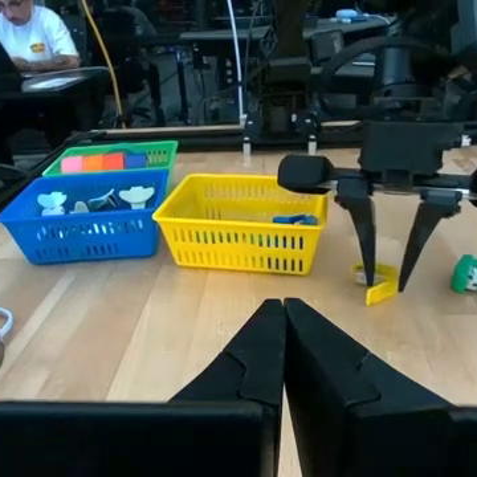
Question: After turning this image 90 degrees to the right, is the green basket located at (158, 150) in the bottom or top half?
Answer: top

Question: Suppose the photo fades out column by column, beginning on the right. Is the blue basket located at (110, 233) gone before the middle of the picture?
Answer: no

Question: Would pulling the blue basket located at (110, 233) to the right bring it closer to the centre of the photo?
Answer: yes

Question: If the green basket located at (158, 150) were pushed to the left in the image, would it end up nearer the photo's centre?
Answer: no

